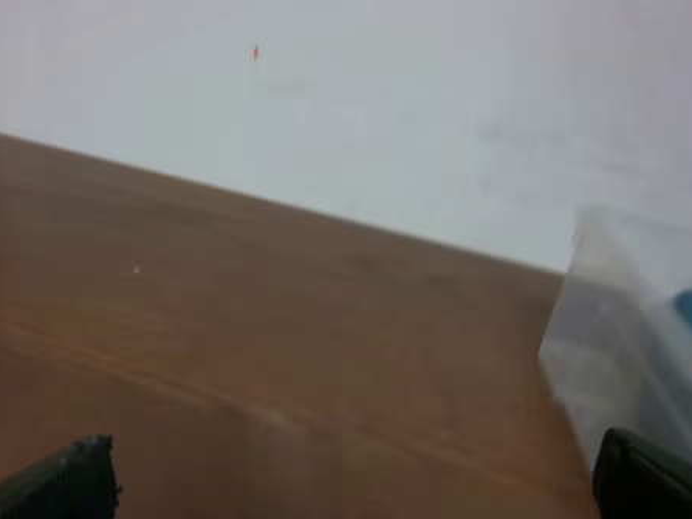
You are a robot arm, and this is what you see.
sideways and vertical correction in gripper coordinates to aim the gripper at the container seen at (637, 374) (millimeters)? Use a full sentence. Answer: The in-plane displacement from the gripper axis to the container seen at (637, 374) amounts to 177 millimeters right and 113 millimeters down.
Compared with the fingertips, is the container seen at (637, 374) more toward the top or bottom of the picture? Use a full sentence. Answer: The container seen at (637, 374) is nearer the top of the picture than the fingertips.
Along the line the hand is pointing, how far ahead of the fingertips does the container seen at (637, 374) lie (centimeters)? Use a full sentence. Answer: Ignoring sideways offset, the container seen at (637, 374) is ahead of the fingertips along the gripper's axis by 17.7 centimeters.
